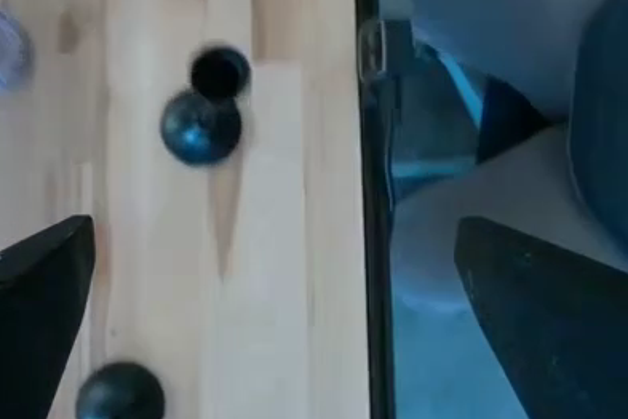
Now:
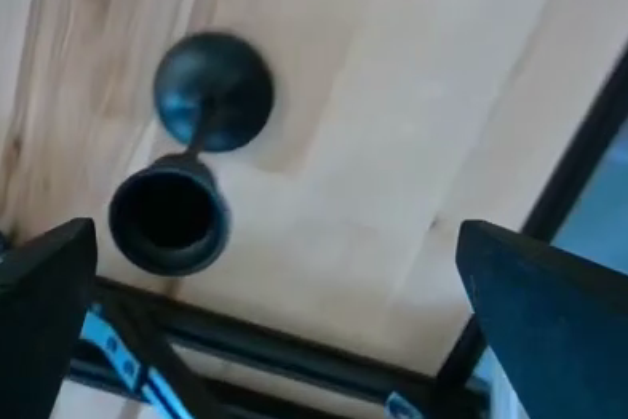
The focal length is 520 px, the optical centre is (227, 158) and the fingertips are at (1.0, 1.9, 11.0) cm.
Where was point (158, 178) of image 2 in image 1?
out of view
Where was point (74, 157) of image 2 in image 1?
out of view
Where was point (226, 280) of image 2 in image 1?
out of view
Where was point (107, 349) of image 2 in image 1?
out of view
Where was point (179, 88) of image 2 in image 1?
[93, 414]
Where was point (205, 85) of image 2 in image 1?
[110, 408]
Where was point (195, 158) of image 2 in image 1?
out of view
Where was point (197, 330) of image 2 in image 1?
out of view
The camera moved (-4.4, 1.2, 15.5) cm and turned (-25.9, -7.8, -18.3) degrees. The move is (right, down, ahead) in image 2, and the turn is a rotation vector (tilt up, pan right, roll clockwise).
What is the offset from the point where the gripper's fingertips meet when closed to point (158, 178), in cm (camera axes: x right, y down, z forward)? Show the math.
Same point in image 1: out of view, so can't triangulate
Depth by eye ≈ 13.8 cm
Right of the camera = (x − centre x) × depth / focal length = (158 − 227) × 13.8 / 520 = -1.8 cm
Down from the camera = (y − centre y) × depth / focal length = (178 − 158) × 13.8 / 520 = 0.5 cm
From the fingertips = (right, down, depth) − fingertips = (-1.8, 0.5, 13.8) − (1.0, 1.9, 11.0) = (-2.8, -1.4, 2.8) cm
Between the fingers? no
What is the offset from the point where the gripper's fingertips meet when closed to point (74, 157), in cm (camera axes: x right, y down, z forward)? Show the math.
Same point in image 1: out of view, so can't triangulate
Depth by eye ≈ 31.5 cm
Right of the camera = (x − centre x) × depth / focal length = (74 − 227) × 31.5 / 520 = -9.3 cm
Down from the camera = (y − centre y) × depth / focal length = (157 − 158) × 31.5 / 520 = -0.1 cm
From the fingertips = (right, down, depth) − fingertips = (-9.3, -0.1, 31.5) − (1.0, 1.9, 11.0) = (-10.3, -2.0, 20.5) cm
Between the fingers? no
